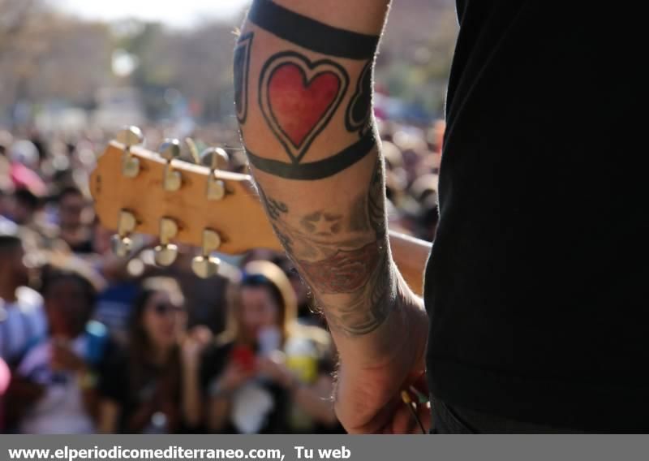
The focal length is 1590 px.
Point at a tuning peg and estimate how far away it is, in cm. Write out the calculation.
Pixel: (169, 172)
Edges: (169, 139), (172, 191)
Apparent size = sqrt((172 - 169)^2 + (191 - 139)^2) = 52 px
Real size ≈ 4.4 cm
Distance = focal length * real size / apparent size = 1590 * 4.4 / 52 = 134.5 cm
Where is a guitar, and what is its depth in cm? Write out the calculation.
Pixel: (197, 207)
Edges: (90, 178), (423, 268)
Apparent size = sqrt((423 - 90)^2 + (268 - 178)^2) = 345 px
Real size ≈ 29.3 cm
Distance = focal length * real size / apparent size = 1590 * 29.3 / 345 = 135.0 cm
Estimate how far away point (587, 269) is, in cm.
95.3
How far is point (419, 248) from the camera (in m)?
1.278
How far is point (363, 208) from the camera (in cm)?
106.4
